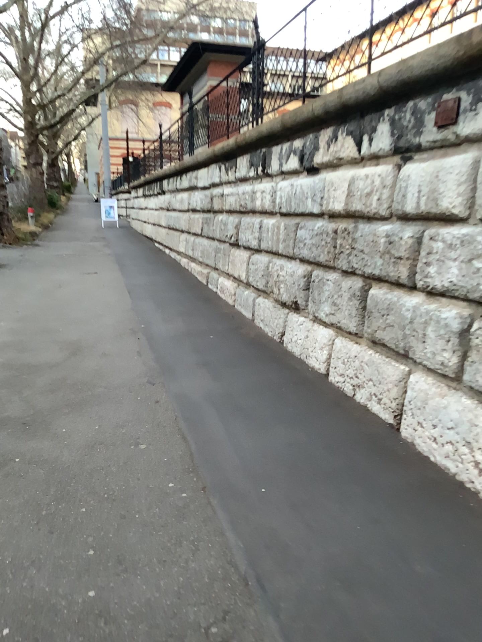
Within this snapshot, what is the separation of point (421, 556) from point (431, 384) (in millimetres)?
1219

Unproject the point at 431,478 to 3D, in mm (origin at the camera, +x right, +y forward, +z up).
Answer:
(1033, 2859, -890)

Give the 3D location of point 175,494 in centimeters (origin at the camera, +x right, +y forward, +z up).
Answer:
(-33, 270, -92)

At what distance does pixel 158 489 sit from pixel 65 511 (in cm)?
46

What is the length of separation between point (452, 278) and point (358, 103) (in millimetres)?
1701

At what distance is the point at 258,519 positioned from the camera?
8.14ft

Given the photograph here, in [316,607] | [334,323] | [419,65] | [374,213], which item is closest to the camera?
[316,607]

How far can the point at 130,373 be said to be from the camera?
14.7 ft

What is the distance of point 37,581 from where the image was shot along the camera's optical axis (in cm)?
210

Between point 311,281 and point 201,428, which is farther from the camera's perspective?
point 311,281

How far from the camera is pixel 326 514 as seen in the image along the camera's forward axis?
8.28ft

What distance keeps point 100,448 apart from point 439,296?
7.35 ft

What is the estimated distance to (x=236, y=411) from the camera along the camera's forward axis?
12.3 feet

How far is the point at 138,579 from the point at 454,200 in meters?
2.56

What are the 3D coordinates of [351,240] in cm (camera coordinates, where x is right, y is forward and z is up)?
(89, 424, 58)

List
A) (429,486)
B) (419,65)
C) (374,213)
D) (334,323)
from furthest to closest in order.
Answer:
(334,323) → (374,213) → (419,65) → (429,486)

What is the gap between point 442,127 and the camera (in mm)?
3227

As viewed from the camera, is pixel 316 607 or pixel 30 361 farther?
pixel 30 361

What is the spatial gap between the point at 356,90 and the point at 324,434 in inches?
101

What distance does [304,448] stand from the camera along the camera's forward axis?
319 centimetres

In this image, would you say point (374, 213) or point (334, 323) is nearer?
point (374, 213)

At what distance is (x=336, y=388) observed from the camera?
4.25 metres

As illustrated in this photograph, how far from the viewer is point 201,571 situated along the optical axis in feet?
6.98
